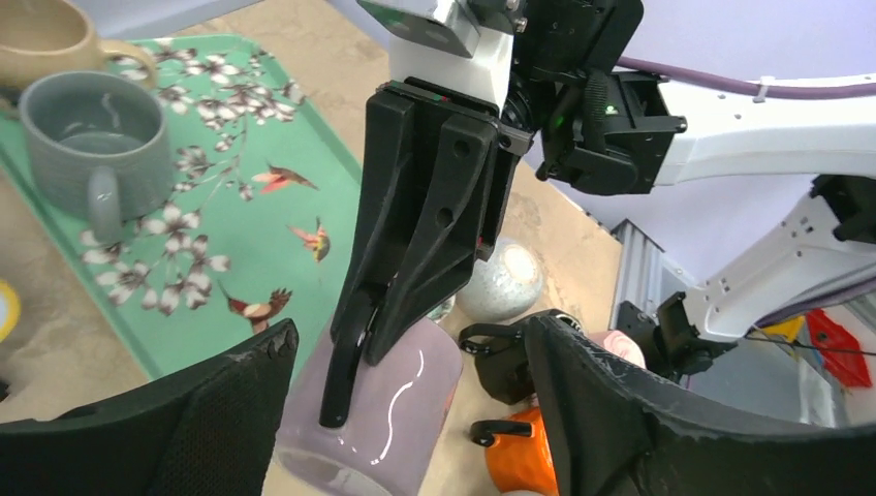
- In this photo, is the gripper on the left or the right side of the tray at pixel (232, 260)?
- right
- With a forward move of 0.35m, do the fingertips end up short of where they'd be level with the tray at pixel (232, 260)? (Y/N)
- N
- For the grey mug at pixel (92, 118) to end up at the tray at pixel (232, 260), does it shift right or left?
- right
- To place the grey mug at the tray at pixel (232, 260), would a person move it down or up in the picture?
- down
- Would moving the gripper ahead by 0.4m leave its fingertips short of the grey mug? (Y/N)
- N
